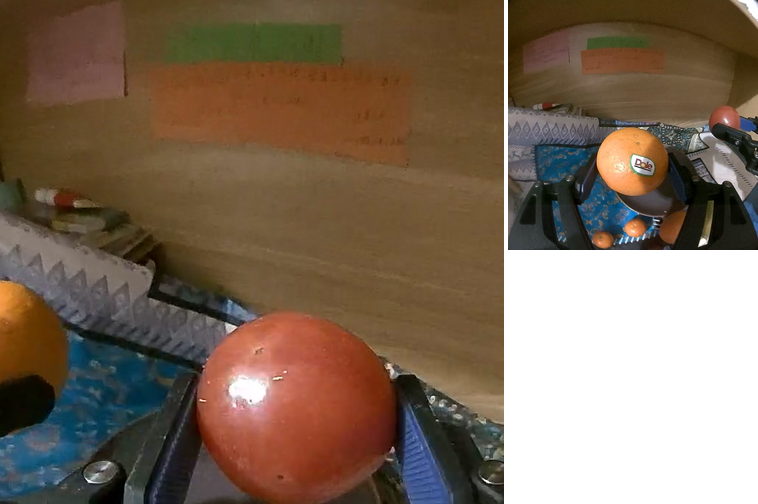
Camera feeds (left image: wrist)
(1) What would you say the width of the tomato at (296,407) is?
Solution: 4.4 centimetres.
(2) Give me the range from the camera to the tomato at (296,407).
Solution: 9.0 centimetres.
